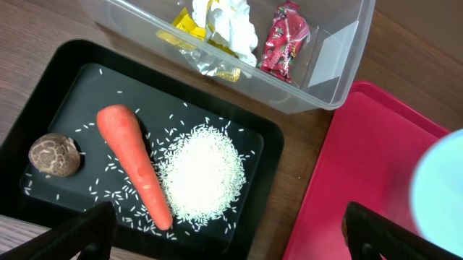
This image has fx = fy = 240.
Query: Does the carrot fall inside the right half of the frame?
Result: no
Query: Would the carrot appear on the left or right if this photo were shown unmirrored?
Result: left
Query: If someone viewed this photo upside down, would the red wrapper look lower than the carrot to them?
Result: yes
